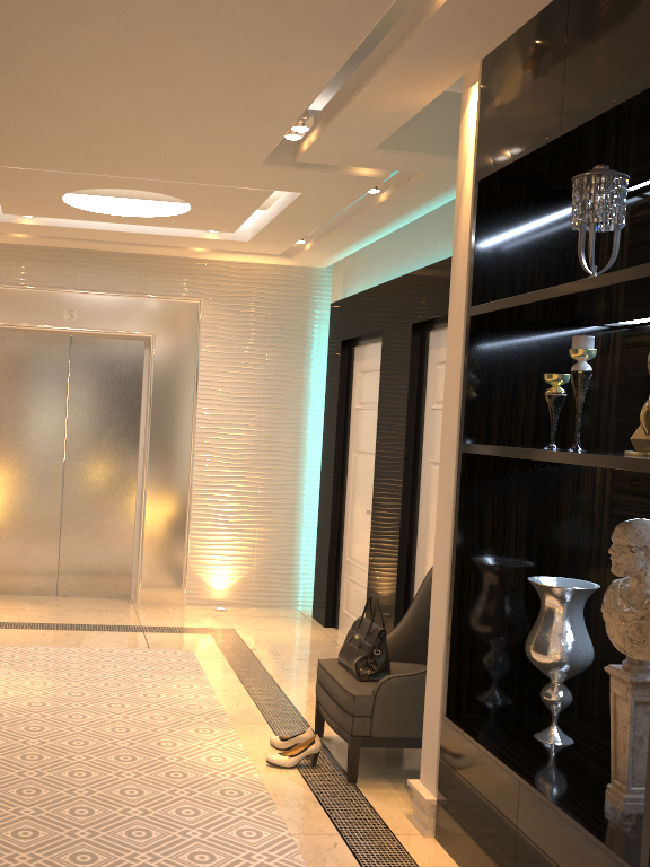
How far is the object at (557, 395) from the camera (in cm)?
312.5
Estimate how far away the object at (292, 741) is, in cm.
439.5
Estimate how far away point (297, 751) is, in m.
4.160
